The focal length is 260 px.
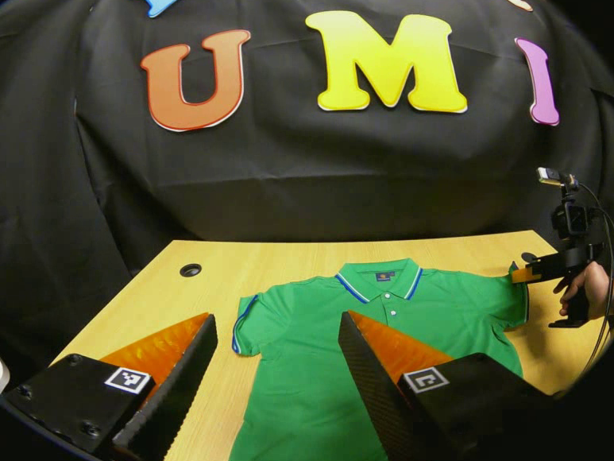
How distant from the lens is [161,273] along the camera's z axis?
49.6 centimetres

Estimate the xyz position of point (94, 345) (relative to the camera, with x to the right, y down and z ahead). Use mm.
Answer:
(-348, 231, 270)

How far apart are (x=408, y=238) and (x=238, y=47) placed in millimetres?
656

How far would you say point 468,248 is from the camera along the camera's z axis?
51.7 cm

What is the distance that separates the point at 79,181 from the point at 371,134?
732 millimetres

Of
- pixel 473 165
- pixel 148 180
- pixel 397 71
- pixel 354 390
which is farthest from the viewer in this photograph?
pixel 148 180

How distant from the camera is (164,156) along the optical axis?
526 millimetres

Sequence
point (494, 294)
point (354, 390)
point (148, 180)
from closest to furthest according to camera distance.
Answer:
point (354, 390)
point (494, 294)
point (148, 180)

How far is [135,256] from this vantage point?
0.658m

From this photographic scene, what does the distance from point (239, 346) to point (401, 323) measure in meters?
0.240

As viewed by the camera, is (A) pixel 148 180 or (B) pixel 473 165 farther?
(A) pixel 148 180

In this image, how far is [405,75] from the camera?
15.88 inches

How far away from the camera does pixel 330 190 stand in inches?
21.68

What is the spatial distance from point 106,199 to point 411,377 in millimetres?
766

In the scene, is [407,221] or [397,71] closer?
[397,71]

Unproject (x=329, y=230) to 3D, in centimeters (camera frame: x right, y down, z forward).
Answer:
(5.3, 0.1, 60.4)

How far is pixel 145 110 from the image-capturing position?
47.5 cm

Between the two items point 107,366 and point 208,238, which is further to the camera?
point 208,238

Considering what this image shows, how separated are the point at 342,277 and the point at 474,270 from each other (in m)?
0.284

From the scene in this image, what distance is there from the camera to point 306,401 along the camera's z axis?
23.3 centimetres

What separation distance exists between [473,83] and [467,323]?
525 mm

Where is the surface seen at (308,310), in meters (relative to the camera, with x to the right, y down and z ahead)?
(0.004, 0.149, 0.398)

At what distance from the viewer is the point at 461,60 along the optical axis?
34.7 cm
